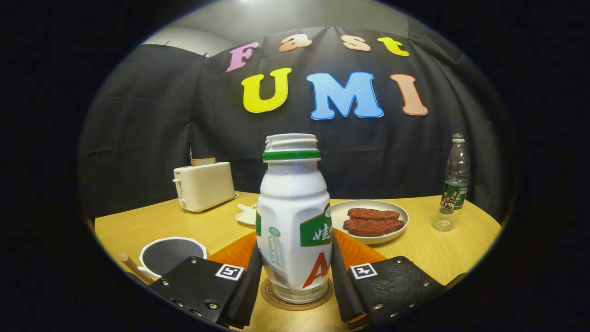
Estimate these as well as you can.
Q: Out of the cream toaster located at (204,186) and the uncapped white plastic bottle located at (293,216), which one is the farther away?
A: The cream toaster.
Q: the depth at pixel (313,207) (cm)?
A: 9 cm.
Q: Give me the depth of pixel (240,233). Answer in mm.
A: 273 mm.
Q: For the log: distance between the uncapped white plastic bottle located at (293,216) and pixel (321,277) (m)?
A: 0.07 m.
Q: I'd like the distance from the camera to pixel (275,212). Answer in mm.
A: 86 mm.
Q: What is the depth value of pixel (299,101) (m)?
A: 0.65 m.
